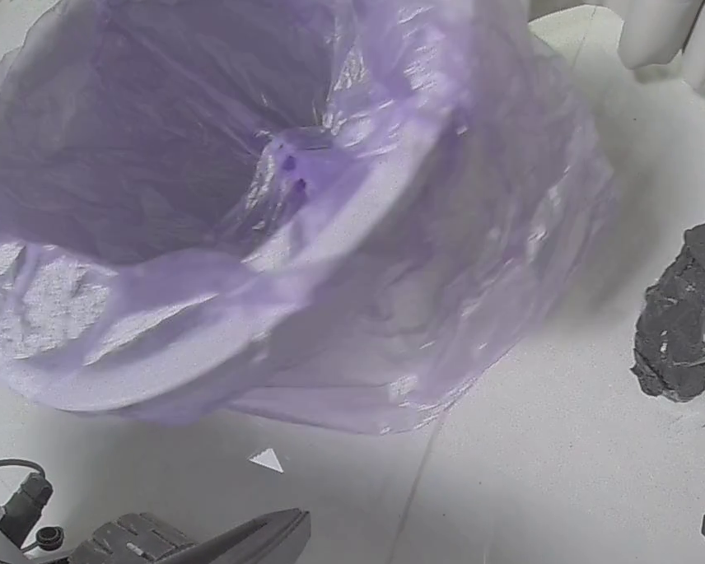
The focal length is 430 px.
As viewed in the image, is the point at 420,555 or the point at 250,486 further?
the point at 250,486

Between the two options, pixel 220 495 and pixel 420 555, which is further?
pixel 220 495

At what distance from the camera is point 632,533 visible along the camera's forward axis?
0.231m

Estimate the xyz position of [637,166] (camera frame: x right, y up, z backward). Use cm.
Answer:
(24.7, 11.0, -31.4)

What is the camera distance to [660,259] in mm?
284

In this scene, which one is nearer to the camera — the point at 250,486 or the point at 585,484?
the point at 585,484

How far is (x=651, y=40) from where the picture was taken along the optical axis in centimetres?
28.4

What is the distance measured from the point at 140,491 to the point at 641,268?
1.566 ft

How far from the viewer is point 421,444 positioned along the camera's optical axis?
30.4 centimetres

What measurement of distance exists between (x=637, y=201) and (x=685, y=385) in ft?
0.604

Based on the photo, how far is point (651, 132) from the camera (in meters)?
0.319

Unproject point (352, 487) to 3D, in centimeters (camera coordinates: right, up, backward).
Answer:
(-0.6, -15.4, -30.8)

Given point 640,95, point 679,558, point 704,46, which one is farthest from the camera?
point 640,95

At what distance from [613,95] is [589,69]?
0.040 metres

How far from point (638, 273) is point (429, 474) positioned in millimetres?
232

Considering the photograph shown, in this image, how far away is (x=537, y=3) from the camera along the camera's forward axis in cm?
34.9

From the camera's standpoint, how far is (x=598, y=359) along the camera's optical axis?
0.280 metres

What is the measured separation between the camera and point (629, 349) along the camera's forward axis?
0.898 ft

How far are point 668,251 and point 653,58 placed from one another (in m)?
0.189

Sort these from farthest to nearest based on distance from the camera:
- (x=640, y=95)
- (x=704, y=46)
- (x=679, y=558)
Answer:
1. (x=640, y=95)
2. (x=704, y=46)
3. (x=679, y=558)

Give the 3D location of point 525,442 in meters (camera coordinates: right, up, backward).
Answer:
(0.121, -0.119, -0.280)

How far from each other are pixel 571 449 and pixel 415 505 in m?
0.125

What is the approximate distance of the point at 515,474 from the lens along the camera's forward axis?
27.5 cm
